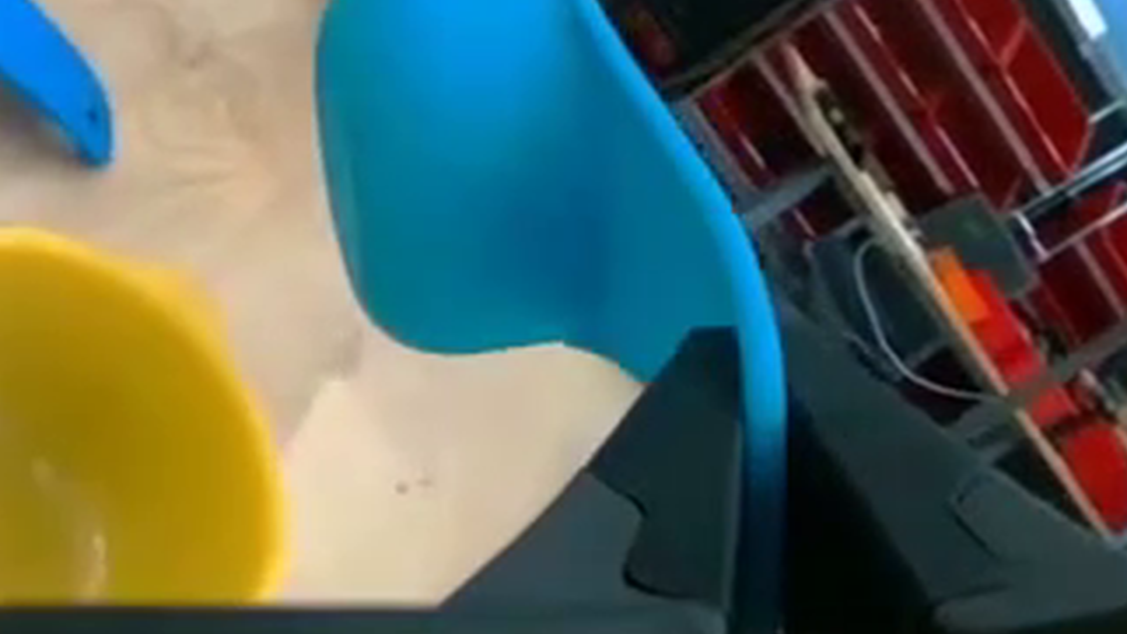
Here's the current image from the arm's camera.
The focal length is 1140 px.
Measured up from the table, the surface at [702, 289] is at 0.15 m.
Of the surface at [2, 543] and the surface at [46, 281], the surface at [46, 281] is higher.
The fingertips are 0.15 m off the table.
